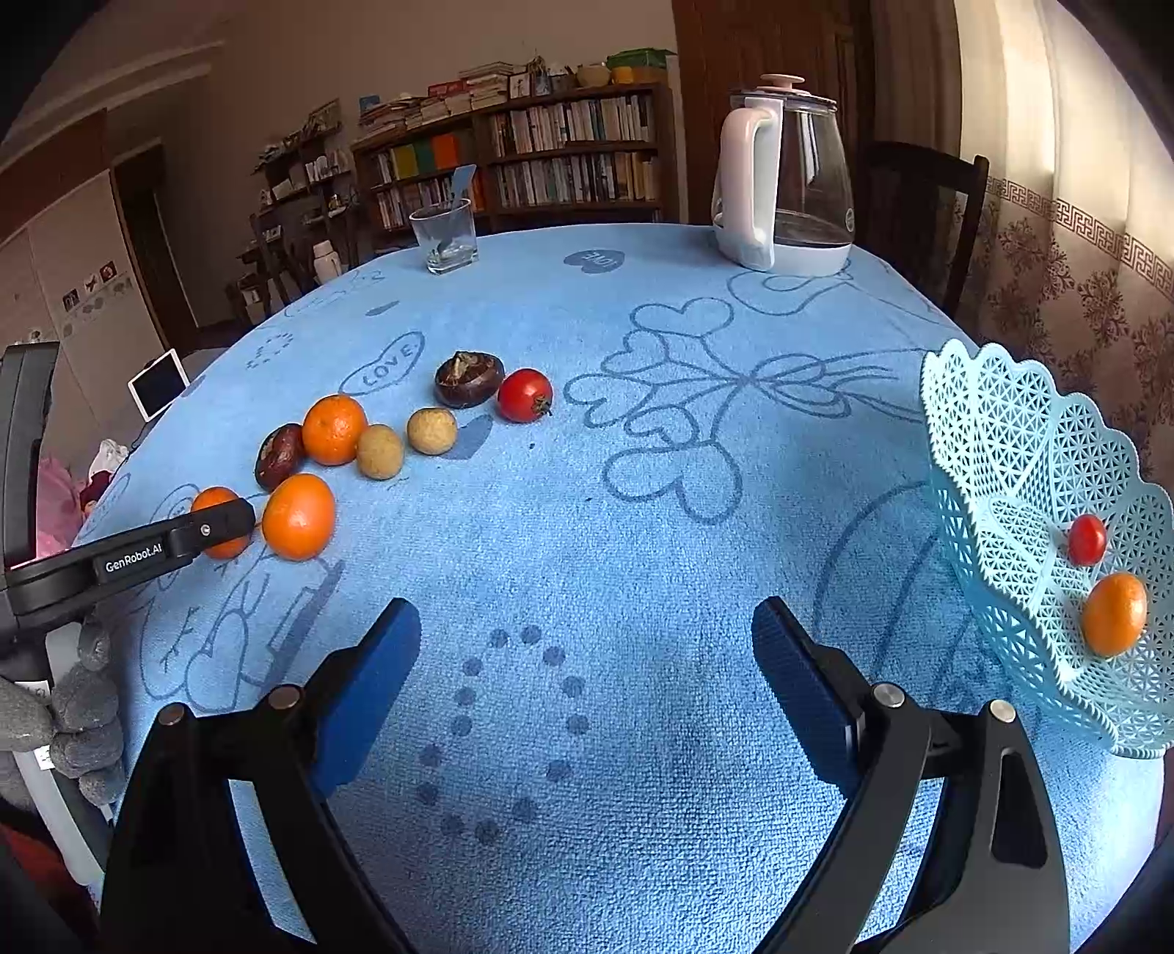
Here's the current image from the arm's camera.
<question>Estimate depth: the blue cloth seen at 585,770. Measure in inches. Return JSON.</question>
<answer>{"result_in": 4.4}</answer>
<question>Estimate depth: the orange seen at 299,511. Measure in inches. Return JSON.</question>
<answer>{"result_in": 6.6}</answer>
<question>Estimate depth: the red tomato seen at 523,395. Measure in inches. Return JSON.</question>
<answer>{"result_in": 8.9}</answer>
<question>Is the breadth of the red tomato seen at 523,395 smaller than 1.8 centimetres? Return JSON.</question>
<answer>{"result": false}</answer>
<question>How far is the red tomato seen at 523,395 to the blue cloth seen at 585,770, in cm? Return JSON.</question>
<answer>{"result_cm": 17.3}</answer>
